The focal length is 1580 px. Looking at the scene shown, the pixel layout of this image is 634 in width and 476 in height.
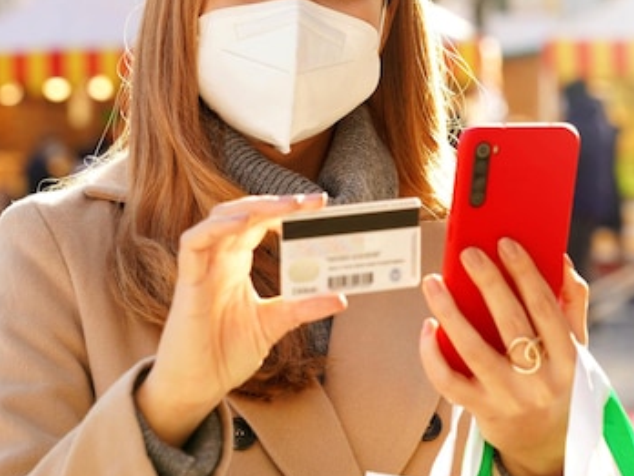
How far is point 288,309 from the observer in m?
1.57

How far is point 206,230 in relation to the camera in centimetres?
150

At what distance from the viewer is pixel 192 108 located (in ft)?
6.97

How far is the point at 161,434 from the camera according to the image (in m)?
1.64

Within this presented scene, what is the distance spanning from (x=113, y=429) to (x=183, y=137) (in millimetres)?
564

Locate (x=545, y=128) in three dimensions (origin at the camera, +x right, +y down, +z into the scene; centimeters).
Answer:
(24, -11, 165)

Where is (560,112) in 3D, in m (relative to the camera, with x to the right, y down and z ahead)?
(2.68, -1.38, 17.30)

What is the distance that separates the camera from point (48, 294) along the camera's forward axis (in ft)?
6.46

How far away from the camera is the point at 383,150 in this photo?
90.3 inches

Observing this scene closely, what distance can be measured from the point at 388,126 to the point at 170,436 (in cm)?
87

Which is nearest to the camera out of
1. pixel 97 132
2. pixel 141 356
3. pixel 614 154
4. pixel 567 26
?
pixel 141 356

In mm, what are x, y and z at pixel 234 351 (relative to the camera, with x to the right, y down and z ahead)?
(-83, 113, 1595)

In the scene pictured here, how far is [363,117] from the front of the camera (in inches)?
90.8

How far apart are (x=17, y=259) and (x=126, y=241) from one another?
0.14 m

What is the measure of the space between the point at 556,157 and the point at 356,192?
20.7 inches

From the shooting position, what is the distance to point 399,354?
2.15m

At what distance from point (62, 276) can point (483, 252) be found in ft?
1.99

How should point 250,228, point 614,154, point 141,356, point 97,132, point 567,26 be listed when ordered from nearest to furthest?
point 250,228 < point 141,356 < point 614,154 < point 567,26 < point 97,132

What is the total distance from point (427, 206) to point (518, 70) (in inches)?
751

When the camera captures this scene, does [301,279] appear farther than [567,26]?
No

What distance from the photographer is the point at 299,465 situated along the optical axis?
202 cm

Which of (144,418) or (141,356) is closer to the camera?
(144,418)

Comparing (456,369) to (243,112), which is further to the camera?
(243,112)
